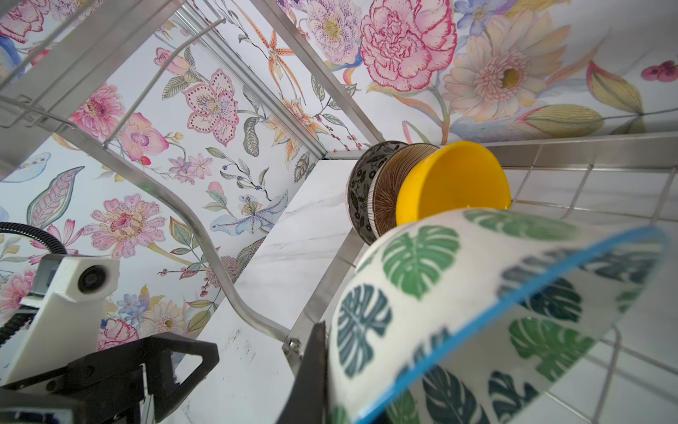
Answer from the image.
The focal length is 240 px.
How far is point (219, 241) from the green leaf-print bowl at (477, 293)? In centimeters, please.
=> 73.0 centimetres
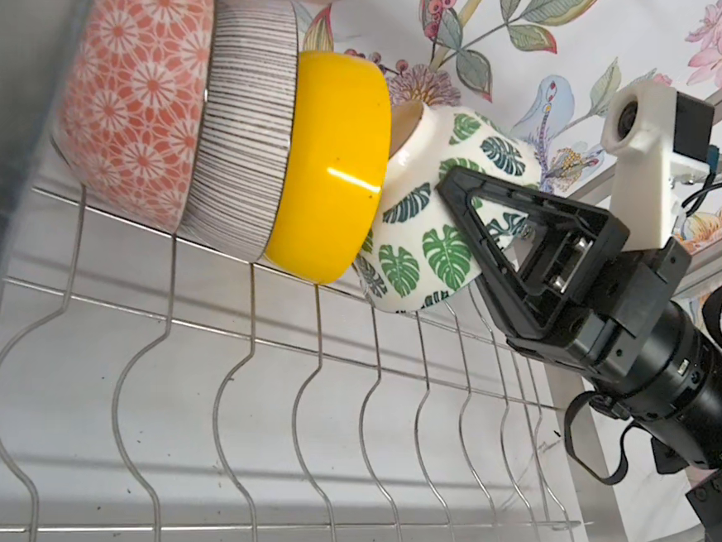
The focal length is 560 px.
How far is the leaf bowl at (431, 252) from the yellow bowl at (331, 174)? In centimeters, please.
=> 5.4 centimetres
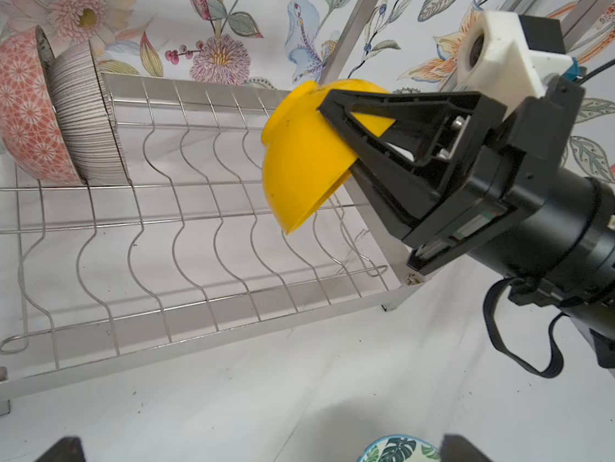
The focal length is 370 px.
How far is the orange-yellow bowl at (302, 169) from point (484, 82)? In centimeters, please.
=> 11.4 centimetres
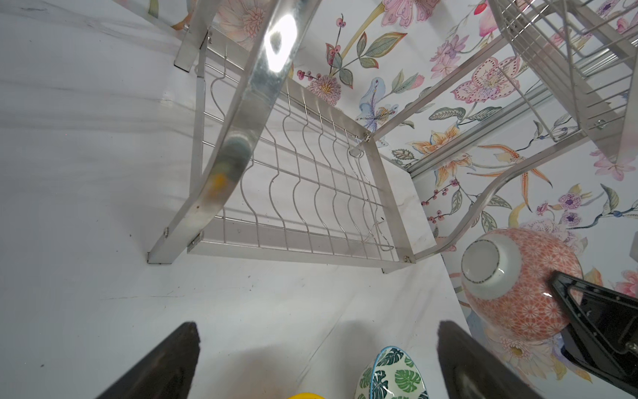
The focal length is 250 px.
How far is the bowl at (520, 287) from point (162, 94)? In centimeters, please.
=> 44.4 centimetres
